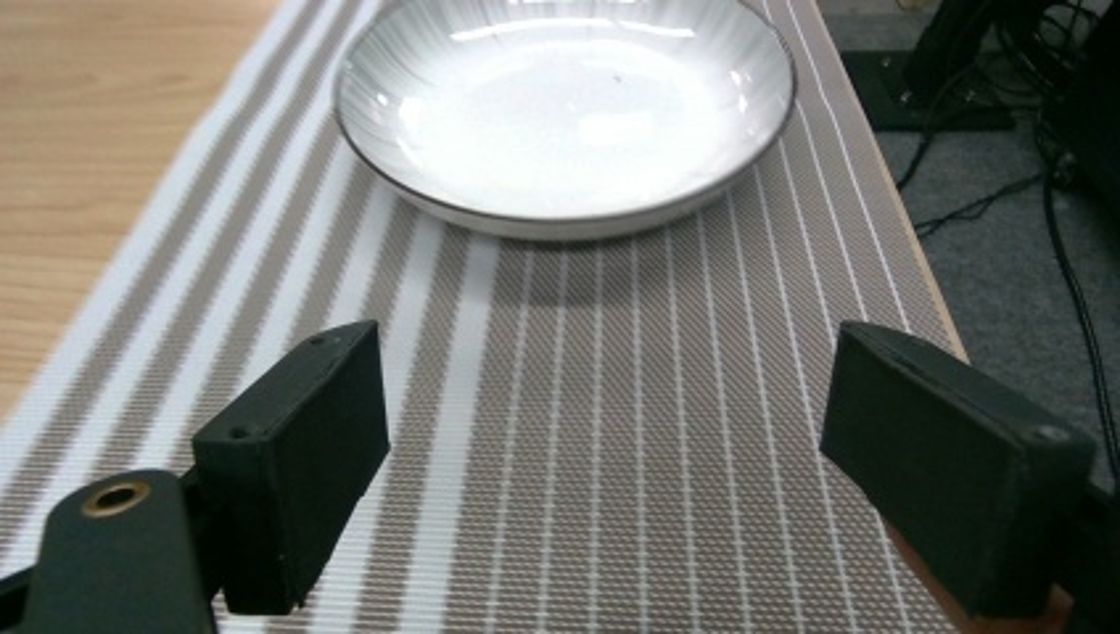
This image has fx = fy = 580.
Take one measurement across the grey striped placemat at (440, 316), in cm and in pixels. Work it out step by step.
Physical span ≈ 30.4 cm
Edges: (80, 316), (946, 316)
Apparent span = 946 − 80 = 866 px
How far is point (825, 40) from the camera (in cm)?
29.1
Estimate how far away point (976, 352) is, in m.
0.930
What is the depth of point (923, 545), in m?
0.073
